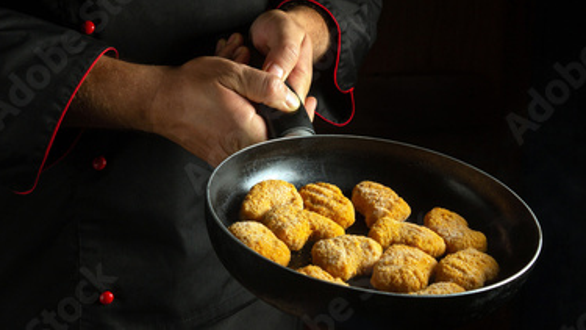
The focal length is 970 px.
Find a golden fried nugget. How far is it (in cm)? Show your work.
Position in the image: (407, 236)
Edge pixels: (372, 227), (444, 246)
Size in pixels = √((444 - 372)² + (246 - 227)²) = 74 px
Actual size ≈ 5.5 cm
Depth = focal length × actual size / size in pixels = 970 × 5.5 / 74 = 72.1 cm
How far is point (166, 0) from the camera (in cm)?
77.0
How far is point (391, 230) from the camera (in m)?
0.719
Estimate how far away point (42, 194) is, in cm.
76.5
